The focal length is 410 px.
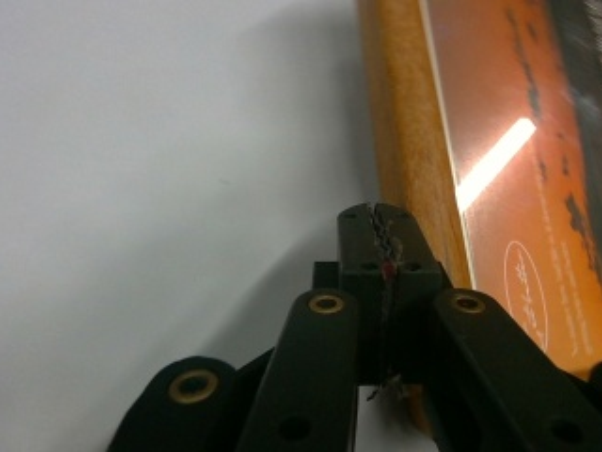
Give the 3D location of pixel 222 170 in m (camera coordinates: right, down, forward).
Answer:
(-0.025, -0.018, 0.137)

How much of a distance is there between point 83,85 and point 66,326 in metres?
0.087

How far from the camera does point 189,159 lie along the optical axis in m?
0.139

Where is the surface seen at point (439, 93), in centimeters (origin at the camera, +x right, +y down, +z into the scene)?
(3.5, -3.4, 10.1)

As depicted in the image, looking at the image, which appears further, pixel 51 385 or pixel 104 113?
pixel 104 113

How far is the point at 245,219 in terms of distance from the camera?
12.9 cm

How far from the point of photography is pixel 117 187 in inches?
5.20

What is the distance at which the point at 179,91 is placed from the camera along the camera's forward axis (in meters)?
0.152

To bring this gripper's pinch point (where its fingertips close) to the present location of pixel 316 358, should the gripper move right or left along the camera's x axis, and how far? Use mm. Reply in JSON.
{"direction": "left", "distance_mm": 17}

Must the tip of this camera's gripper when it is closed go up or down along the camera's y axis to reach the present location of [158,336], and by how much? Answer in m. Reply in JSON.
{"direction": "down", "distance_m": 0.027}

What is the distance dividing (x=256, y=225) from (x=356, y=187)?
3.6 centimetres

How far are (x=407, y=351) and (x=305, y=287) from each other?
0.048 meters

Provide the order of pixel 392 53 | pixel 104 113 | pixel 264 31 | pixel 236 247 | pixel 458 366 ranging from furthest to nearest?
1. pixel 264 31
2. pixel 104 113
3. pixel 236 247
4. pixel 392 53
5. pixel 458 366

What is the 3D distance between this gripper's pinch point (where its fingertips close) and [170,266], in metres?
0.058

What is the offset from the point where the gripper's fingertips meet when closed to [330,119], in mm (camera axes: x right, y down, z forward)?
(-8, -41, 40)

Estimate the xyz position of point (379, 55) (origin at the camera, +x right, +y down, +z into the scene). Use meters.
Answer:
(0.021, -0.046, 0.108)

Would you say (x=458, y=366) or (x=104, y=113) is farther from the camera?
(x=104, y=113)

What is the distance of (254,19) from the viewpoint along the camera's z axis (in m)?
0.173

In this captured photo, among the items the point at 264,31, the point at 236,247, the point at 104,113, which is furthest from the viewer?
the point at 264,31

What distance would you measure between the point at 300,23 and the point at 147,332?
0.137m

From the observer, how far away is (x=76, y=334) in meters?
0.111

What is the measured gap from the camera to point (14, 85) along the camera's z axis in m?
0.149

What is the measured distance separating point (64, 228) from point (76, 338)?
33 mm

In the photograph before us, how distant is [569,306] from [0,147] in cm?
16.9

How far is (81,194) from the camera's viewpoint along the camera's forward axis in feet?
0.427

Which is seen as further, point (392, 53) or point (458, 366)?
point (392, 53)

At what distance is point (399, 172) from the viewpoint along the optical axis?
0.097 m
